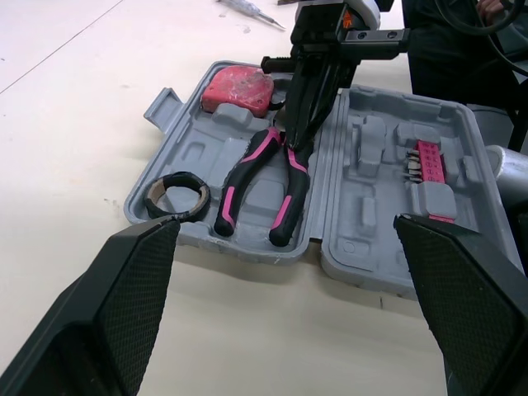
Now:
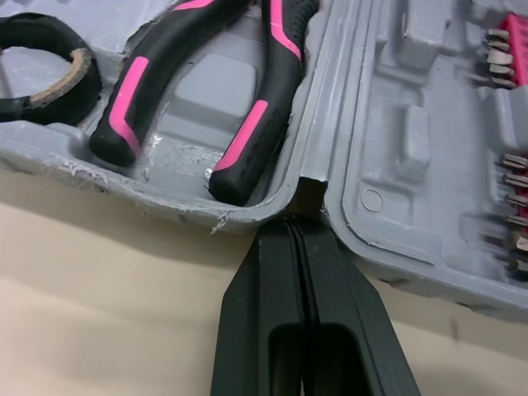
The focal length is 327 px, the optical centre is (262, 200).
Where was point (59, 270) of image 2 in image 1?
[203, 288]
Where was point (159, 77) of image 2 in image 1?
[239, 195]
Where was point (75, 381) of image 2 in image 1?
[218, 334]
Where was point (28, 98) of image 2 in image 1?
[188, 211]
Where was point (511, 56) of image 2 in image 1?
[419, 164]
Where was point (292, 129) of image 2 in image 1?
[304, 216]
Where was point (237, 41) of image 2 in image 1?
[272, 171]
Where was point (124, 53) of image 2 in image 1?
[222, 186]
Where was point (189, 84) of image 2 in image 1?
[251, 196]
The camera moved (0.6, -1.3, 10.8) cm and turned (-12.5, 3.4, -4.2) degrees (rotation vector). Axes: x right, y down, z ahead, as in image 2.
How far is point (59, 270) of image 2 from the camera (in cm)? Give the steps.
Same point in image 1: (203, 288)
Lens distortion: small
Corrected for the turn = (203, 288) rotated by (12.5, -3.4, 4.2) degrees = (181, 210)
Parallax in x = 181 − 59 = 122 px
Pixels from centre = 181 − 262 = -81 px
Depth = (focal length × move right − pixels from centre × move ahead) ÷ parallax = (327 × 0.6 − (-81) × 10.8) ÷ 122 = (196.2 − (-874.8)) ÷ 122 = 1071 ÷ 122 = 8.8 cm
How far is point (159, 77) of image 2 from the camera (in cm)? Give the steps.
Same point in image 1: (239, 195)
Lens distortion: small
Corrected for the turn = (239, 195) rotated by (12.5, -3.4, 4.2) degrees = (222, 120)
Parallax in x = 222 − 159 = 63 px
Pixels from centre = 222 − 262 = -40 px
Depth = (focal length × move right − pixels from centre × move ahead) ÷ parallax = (327 × 0.6 − (-40) × 10.8) ÷ 63 = (196.2 − (-432)) ÷ 63 = 628.2 ÷ 63 = 10.0 cm
